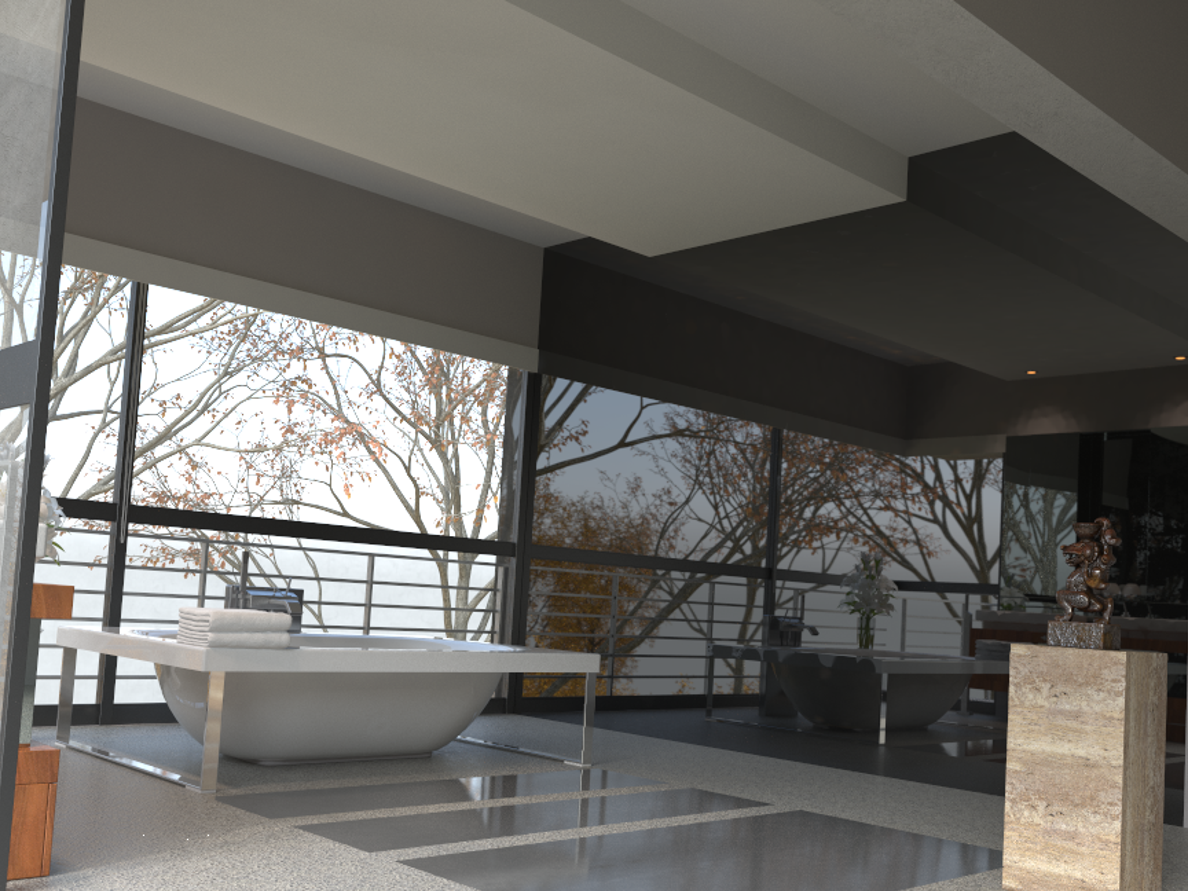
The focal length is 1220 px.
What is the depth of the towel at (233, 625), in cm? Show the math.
Endpoints: (178, 626), (289, 629)
True size ≈ 40.6 cm
Apparent size = sqrt((289 - 178)^2 + (629 - 626)^2) = 111 px
Distance from the camera = focal length * true size / apparent size = 1220 * 40.6 / 111 = 446.2 cm
